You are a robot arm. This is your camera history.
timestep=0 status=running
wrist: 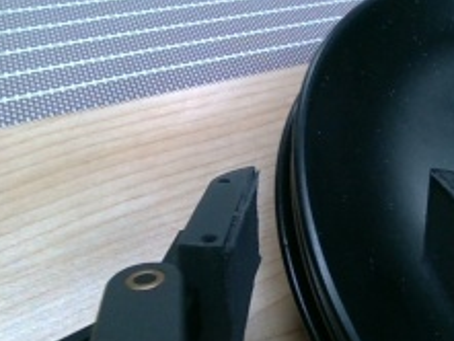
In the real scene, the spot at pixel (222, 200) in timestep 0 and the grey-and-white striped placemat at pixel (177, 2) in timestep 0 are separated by 16 cm, point to point.
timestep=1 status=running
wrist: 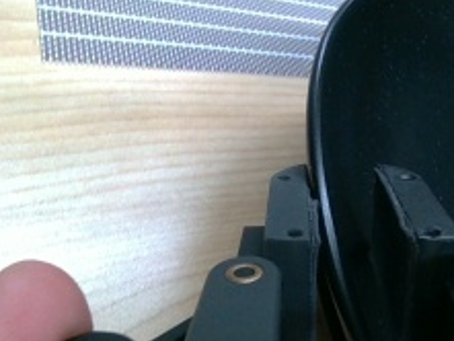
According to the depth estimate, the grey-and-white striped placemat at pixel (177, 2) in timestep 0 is 22 cm from the camera.
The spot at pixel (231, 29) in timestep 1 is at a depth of 21 cm.
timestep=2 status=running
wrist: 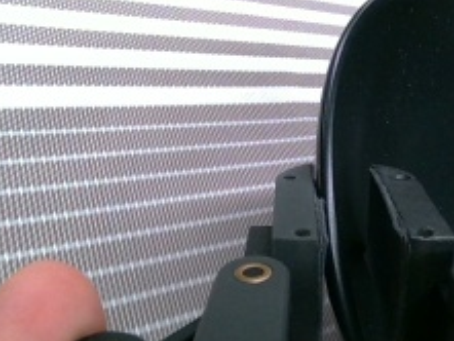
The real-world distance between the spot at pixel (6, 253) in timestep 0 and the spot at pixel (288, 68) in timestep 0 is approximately 13 cm.
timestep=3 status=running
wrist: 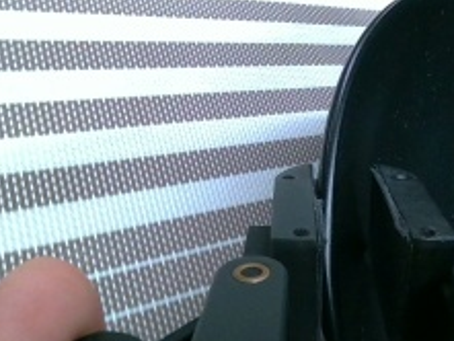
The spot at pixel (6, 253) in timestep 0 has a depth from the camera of 15 cm.
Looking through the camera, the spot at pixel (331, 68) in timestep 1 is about 14 cm away.
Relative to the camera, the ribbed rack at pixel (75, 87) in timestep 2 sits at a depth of 22 cm.
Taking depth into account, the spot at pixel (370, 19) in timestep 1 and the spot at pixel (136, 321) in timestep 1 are 13 cm apart.
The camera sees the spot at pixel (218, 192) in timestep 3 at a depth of 16 cm.
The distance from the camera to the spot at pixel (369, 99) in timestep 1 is 16 cm.
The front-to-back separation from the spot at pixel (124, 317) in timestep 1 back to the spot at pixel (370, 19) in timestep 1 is 3 cm.
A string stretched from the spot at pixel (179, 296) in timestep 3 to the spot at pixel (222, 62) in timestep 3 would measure 9 cm.
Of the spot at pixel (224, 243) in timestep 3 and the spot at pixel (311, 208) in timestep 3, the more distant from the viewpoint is the spot at pixel (224, 243) in timestep 3.
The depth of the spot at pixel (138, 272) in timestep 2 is 19 cm.
